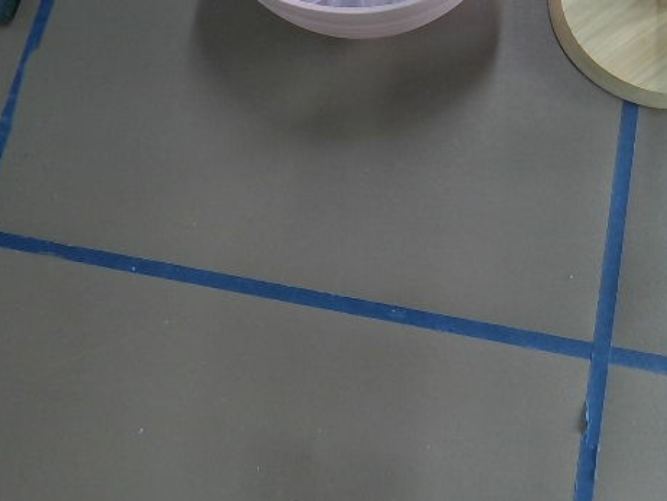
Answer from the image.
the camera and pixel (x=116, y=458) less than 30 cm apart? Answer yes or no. no
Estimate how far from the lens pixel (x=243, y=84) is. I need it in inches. 17.4 in
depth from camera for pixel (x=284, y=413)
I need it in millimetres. 403 mm
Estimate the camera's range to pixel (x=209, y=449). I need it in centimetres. 40.4 cm
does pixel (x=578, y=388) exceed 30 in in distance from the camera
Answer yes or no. no
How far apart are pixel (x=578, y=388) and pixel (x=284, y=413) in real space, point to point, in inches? 6.8 in
